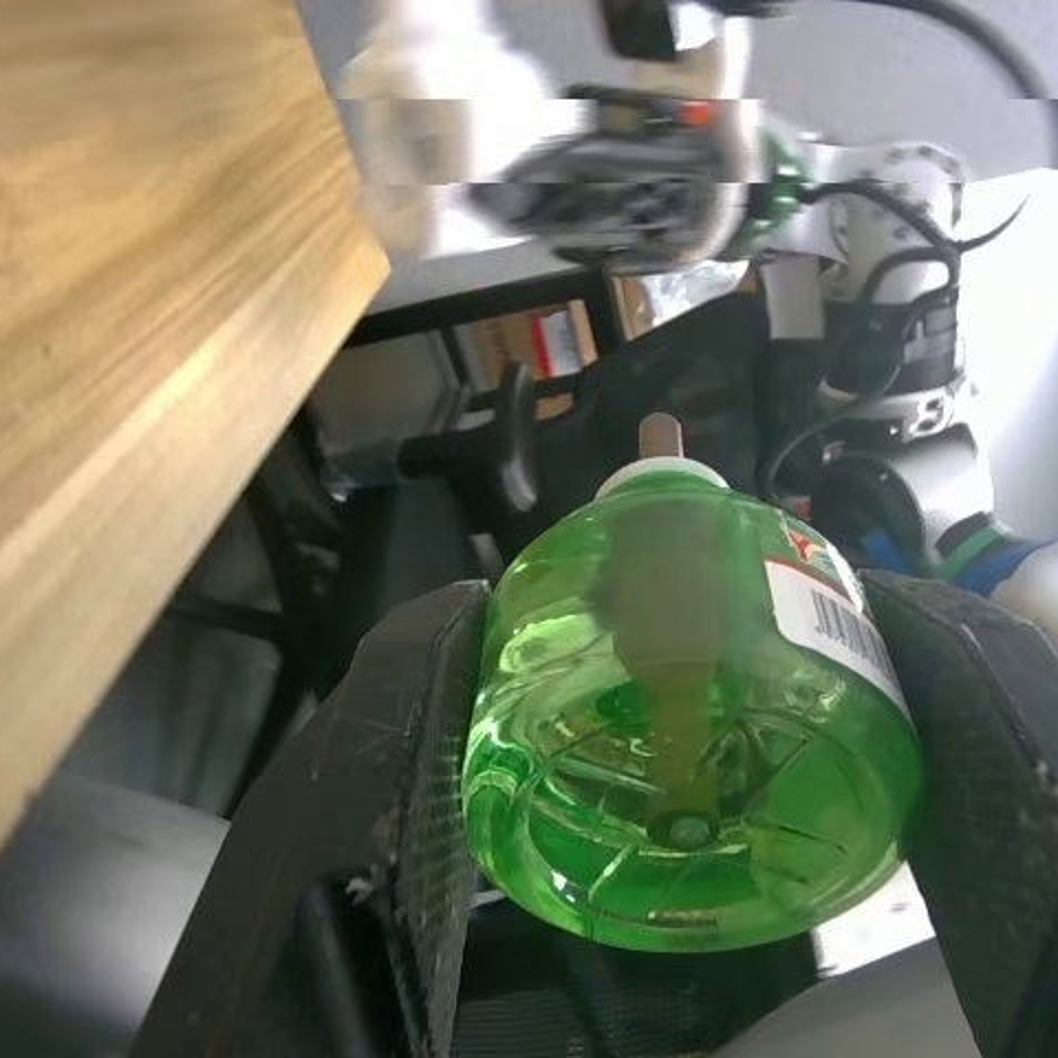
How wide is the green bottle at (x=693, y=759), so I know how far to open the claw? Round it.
~4 centimetres.

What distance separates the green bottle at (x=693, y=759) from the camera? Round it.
~8 centimetres.

